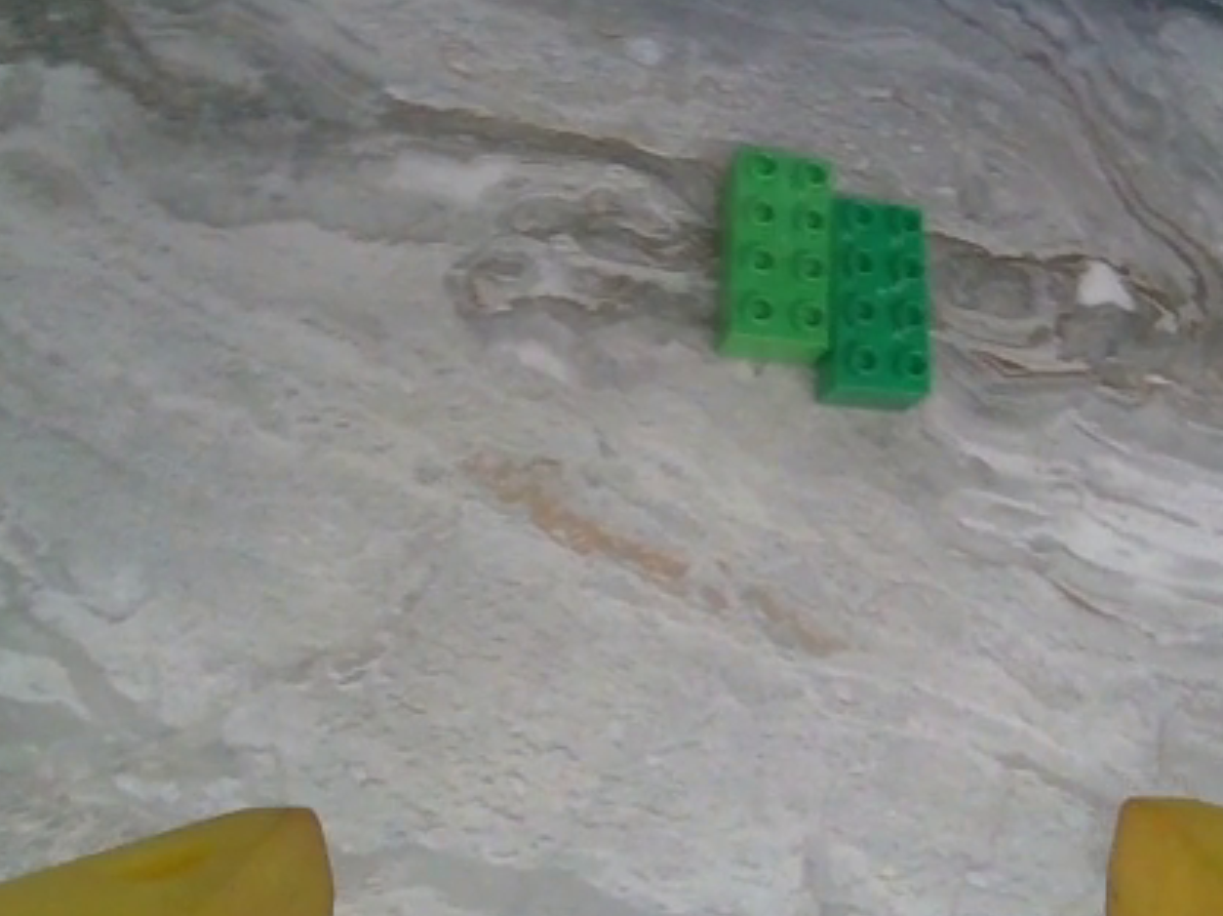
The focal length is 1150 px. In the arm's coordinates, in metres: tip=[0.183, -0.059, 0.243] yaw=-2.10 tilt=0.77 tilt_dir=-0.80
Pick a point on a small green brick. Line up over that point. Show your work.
Small green brick: pixel (779, 197)
Going straight down, the gripper lands at: (497, 800)
Gap right in the picture ≈ 0.076 m
Gap up in the picture ≈ 0.180 m
Picture right, in the arm's axes = (cos(yaw), sin(yaw)) = (cos(-2.10), sin(-2.10)) = (-0.505, -0.863)
Picture up, in the arm's axes = (-sin(yaw), cos(yaw)) = (0.863, -0.505)
Move = gap right * picture right + gap up * picture up = 0.076 * (-0.505, -0.863) + 0.180 * (0.863, -0.505) = (0.117, -0.156) m
Target = tip + move = (0.183, -0.059) + (0.117, -0.156) = (0.300, -0.215) m
Distance to move = sqrt(0.117^2 + (-0.156)^2) = 0.195 m
Lined up before moving (within 0.02 m)? 0.195 >= 0.02, so no
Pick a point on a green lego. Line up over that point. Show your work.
Green lego: pixel (876, 367)
Going straight down, the gripper lands at: (497, 800)
Gap right in the picture ≈ 0.106 m
Gap up in the picture ≈ 0.127 m
Picture right, in the arm's axes = (cos(yaw), sin(yaw)) = (cos(-2.10), sin(-2.10)) = (-0.505, -0.863)
Picture up, in the arm's axes = (-sin(yaw), cos(yaw)) = (0.863, -0.505)
Move = gap right * picture right + gap up * picture up = 0.106 * (-0.505, -0.863) + 0.127 * (0.863, -0.505) = (0.056, -0.156) m
Target = tip + move = (0.183, -0.059) + (0.056, -0.156) = (0.239, -0.215) m
Distance to move = sqrt(0.056^2 + (-0.156)^2) = 0.166 m
Lined up before moving (within 0.02 m)? 0.166 >= 0.02, so no
